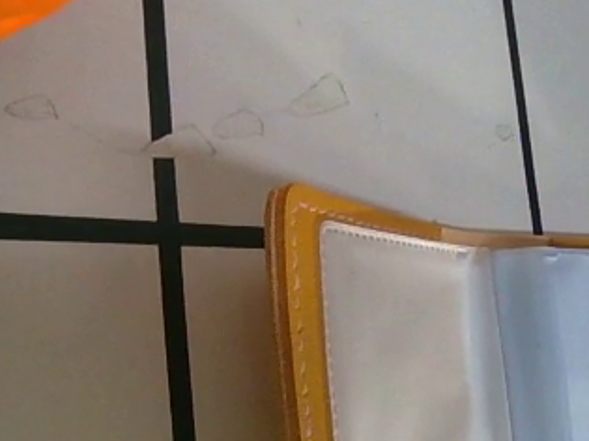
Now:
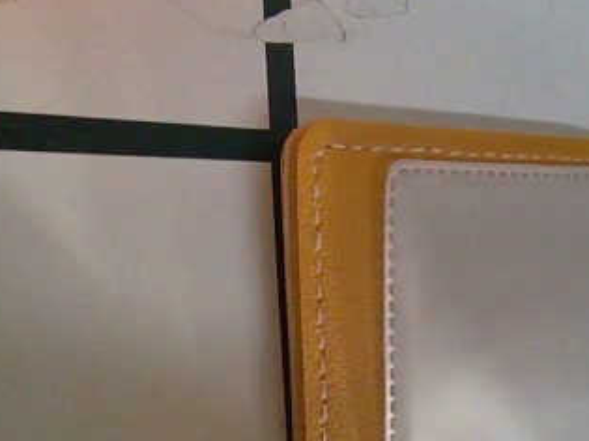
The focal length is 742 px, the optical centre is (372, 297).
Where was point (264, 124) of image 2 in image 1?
[152, 217]
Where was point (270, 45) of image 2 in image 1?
[156, 160]
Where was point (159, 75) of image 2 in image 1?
[72, 183]
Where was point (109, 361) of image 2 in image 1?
[33, 393]
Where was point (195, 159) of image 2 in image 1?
[99, 243]
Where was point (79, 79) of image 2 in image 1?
[12, 186]
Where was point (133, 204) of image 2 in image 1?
[52, 276]
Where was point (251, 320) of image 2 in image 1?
[144, 363]
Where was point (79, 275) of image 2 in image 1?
[10, 328]
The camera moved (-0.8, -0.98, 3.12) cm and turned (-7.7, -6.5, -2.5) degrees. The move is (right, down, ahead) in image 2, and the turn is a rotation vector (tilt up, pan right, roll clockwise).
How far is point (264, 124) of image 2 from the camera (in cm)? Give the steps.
Same point in image 1: (152, 217)
Lens distortion: small
With the camera's turn undone = (152, 217) rotated by (7.7, 6.5, 2.5) degrees = (243, 110)
Disparity in x = 243 - 264 = -21 px
Pixels from centre = 243 - 372 = -129 px
Depth = (focal length * move right - pixels from centre * move ahead) / disparity = (742 * (-0.8) - (-129) * 3.12) / (-21) = (-593.6 - (-402.48)) / (-21) = -191.12 / (-21) = 9.1 cm
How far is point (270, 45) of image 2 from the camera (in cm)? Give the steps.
Same point in image 1: (156, 160)
Lens distortion: small
With the camera's turn undone = (156, 160) rotated by (7.7, 6.5, 2.5) degrees = (247, 51)
Disparity in x = 247 - 270 = -23 px
Pixels from centre = 247 - 372 = -125 px
Depth = (focal length * move right - pixels from centre * move ahead) / disparity = (742 * (-0.8) - (-125) * 3.12) / (-23) = (-593.6 - (-390)) / (-23) = -203.6 / (-23) = 8.9 cm
